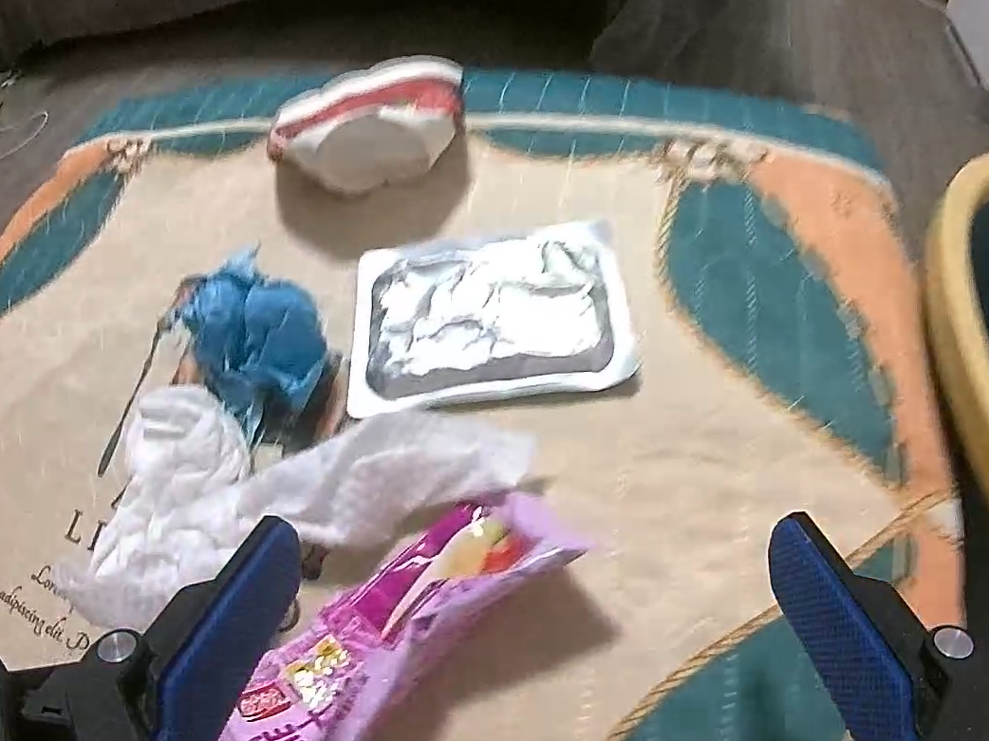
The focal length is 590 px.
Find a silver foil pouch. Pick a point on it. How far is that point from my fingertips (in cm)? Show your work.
Where the fingertips would meet: pixel (538, 524), depth ≈ 12.9 cm
Silver foil pouch: pixel (491, 332), depth ≈ 18.9 cm
Forward = object depth - fingertip depth = 18.9 - 12.9 = 6.0 cm
Right of the fingertips ≈ -1.5 cm
Down from the fingertips ≈ -4.7 cm
Distance = √(forward² + right² + down²) = √(6.0² + (-1.5)² + (-4.7)²) = 7.8 cm
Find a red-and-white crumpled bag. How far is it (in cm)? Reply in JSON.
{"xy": [372, 133], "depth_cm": 20.6}
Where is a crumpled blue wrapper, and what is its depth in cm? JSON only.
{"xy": [263, 332], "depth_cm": 16.9}
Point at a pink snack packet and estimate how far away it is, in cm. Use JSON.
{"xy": [372, 674], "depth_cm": 12.5}
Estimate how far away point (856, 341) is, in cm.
18.2
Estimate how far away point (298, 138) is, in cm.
21.0
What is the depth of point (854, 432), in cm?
16.4
